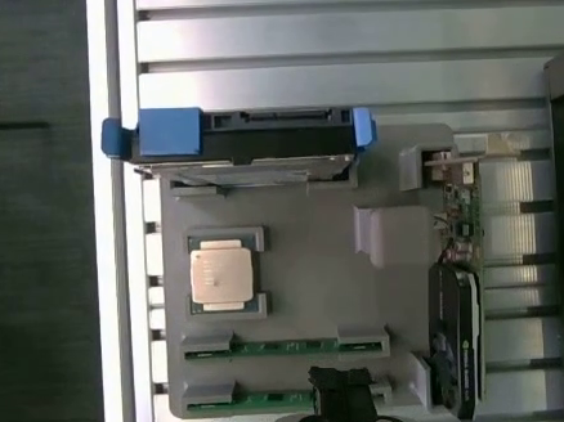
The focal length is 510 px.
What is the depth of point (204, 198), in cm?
37.0
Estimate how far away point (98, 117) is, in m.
0.378
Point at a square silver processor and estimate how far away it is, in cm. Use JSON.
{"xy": [220, 263], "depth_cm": 35.6}
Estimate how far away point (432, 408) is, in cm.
33.8
